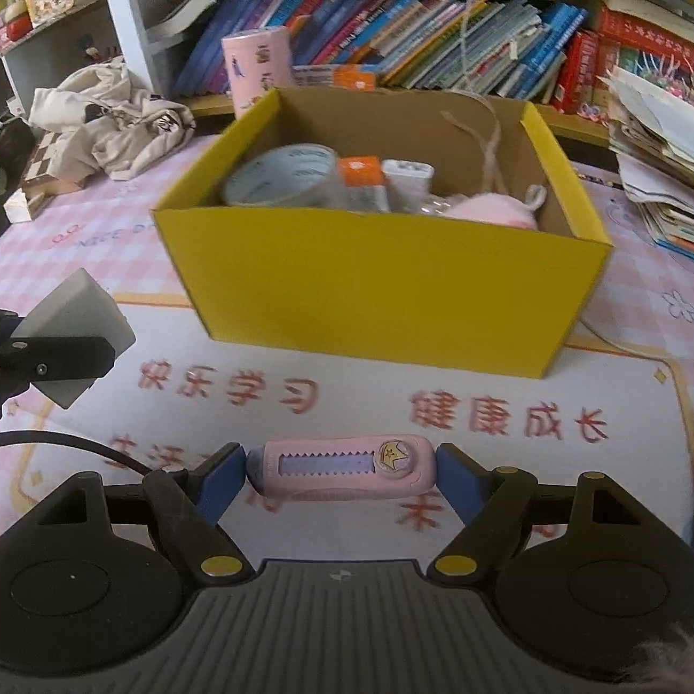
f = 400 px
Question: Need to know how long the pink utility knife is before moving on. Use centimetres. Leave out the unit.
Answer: 6.7

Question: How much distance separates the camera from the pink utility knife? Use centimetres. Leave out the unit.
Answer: 13.7

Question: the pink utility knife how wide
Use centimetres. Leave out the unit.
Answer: 2.2

